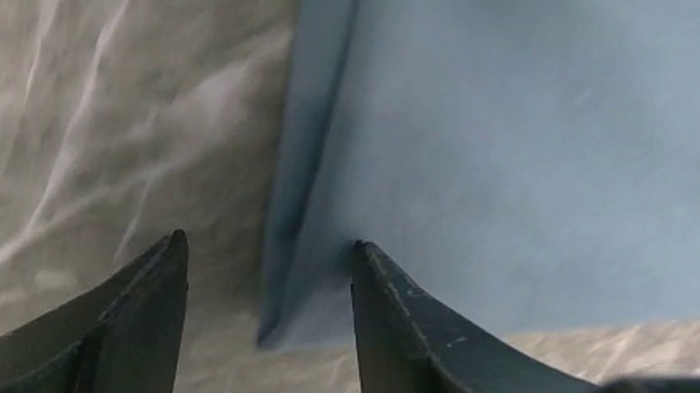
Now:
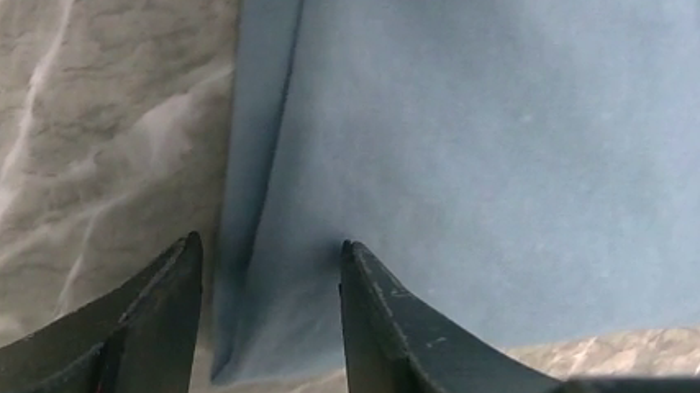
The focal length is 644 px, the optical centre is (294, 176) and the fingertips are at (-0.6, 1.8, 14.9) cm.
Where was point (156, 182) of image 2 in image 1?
[211, 148]
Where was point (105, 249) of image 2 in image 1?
[159, 212]
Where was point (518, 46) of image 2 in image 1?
[575, 25]
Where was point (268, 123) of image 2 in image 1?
[322, 96]
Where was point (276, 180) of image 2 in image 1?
[329, 152]
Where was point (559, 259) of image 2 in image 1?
[605, 244]
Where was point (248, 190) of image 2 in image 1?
[299, 162]
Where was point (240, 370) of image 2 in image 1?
[285, 337]
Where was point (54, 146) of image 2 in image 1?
[116, 108]
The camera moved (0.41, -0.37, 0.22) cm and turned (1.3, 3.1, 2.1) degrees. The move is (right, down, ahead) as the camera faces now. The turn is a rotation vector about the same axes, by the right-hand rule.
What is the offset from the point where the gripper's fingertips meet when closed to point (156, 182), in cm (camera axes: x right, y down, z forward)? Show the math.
Same point in image 1: (211, 148)
Lens distortion: small
With the camera's turn undone = (211, 148) rotated by (-1.3, -3.1, -2.1) degrees = (175, 166)
Disparity in x = 175 - 156 = 19 px
Pixels from centre = 175 - 294 = -119 px
Depth = (focal length · move right - pixels from centre · move ahead) / disparity = (644 · 0.41 - (-119) · 0.22) / 19 = (264.04 - (-26.18)) / 19 = 290.22 / 19 = 15.3 cm
Right of the camera = (x - centre x) · depth / focal length = (156 - 294) · 15.3 / 644 = -3.3 cm
Down from the camera = (y - centre y) · depth / focal length = (182 - 176) · 15.3 / 644 = 0.1 cm
Offset = (right, down, depth) - fingertips = (-3.3, 0.1, 15.3) - (-0.6, 1.8, 14.9) = (-2.7, -1.7, 0.4) cm
Would closing now pinch that exact spot? maybe
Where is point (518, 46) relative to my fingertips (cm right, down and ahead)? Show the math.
Same point in image 1: (575, 25)
Lens distortion: small, but there's too little parallax to triangulate reliably
Depth by eye ≈ 15.9 cm
Right of the camera = (x - centre x) · depth / focal length = (518 - 294) · 15.9 / 644 = 5.5 cm
Down from the camera = (y - centre y) · depth / focal length = (46 - 176) · 15.9 / 644 = -3.2 cm
Offset = (right, down, depth) - fingertips = (5.5, -3.2, 15.9) - (-0.6, 1.8, 14.9) = (6.1, -5.0, 1.0) cm
Would closing now pinch that exact spot? no
